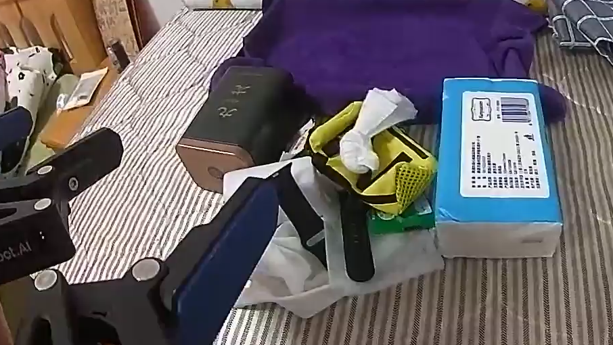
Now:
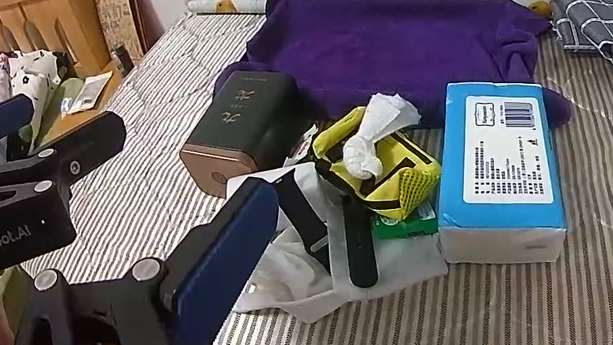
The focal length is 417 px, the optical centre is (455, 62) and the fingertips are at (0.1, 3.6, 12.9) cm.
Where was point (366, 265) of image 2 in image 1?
[363, 260]
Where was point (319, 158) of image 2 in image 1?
[316, 153]
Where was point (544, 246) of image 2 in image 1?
[540, 241]
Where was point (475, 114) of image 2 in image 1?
[472, 109]
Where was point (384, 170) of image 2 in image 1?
[381, 164]
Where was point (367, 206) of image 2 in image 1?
[364, 201]
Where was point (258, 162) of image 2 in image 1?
[254, 156]
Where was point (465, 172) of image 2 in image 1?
[462, 166]
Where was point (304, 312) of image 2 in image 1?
[300, 306]
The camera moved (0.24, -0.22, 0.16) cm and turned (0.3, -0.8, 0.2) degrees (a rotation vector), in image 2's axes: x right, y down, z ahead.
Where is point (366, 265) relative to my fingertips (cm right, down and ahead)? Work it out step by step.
Match in image 1: (363, 260)
Lens distortion: too large to triangulate
Depth ≈ 27.3 cm
Right of the camera ≈ -6.5 cm
Down from the camera ≈ 14.8 cm
Offset = (right, down, depth) - fingertips = (-6.5, 14.8, 27.3) - (0.1, 3.6, 12.9) = (-6.6, 11.2, 14.4) cm
Would closing now pinch that exact spot? no
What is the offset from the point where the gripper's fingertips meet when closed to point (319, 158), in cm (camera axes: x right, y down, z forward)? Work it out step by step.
Match in image 1: (316, 153)
Lens distortion: small
Corrected for the turn = (316, 153) rotated by (-0.3, 0.8, -0.2) degrees = (323, 155)
Disparity in x = 323 - 319 = 4 px, too small to triangulate
Depth ≈ 32.7 cm
Right of the camera ≈ -11.3 cm
Down from the camera ≈ 8.0 cm
Offset = (right, down, depth) - fingertips = (-11.3, 8.0, 32.7) - (0.1, 3.6, 12.9) = (-11.4, 4.4, 19.8) cm
Would closing now pinch that exact spot? no
